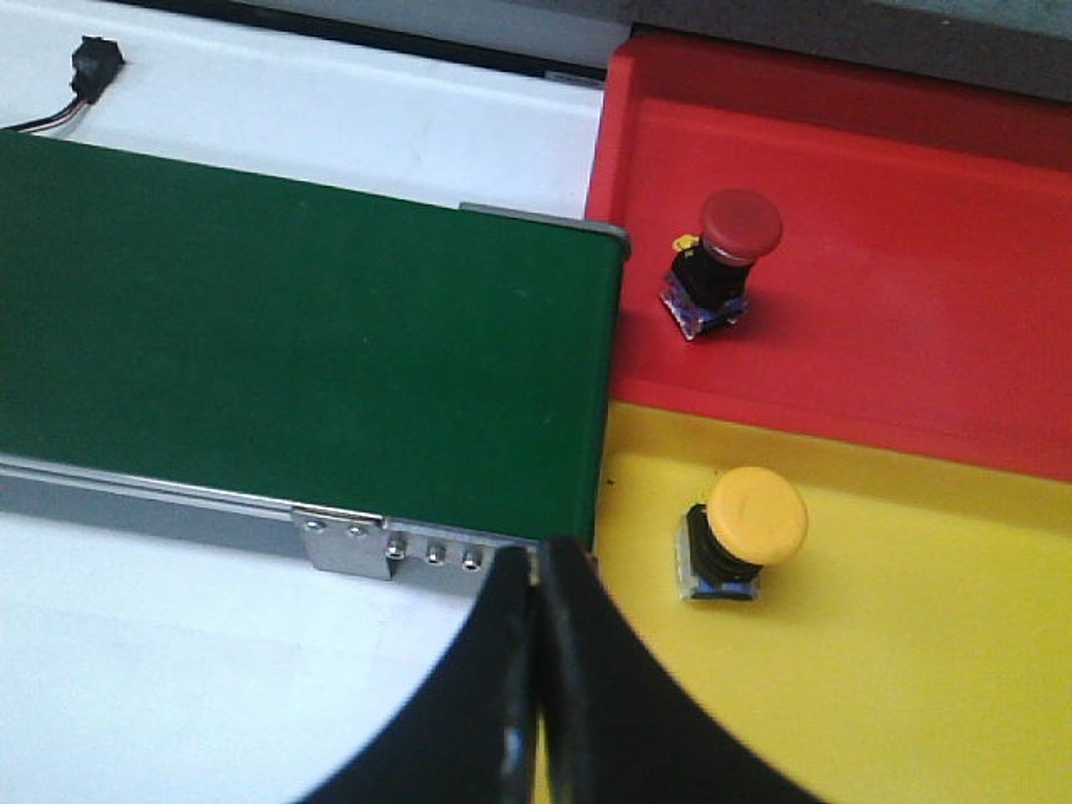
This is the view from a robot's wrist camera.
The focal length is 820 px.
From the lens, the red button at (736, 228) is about 37.0 centimeters away.
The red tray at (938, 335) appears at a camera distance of 44.4 centimeters.
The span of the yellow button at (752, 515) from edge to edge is 3.6 centimeters.
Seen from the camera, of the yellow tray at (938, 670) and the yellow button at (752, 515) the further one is the yellow tray.
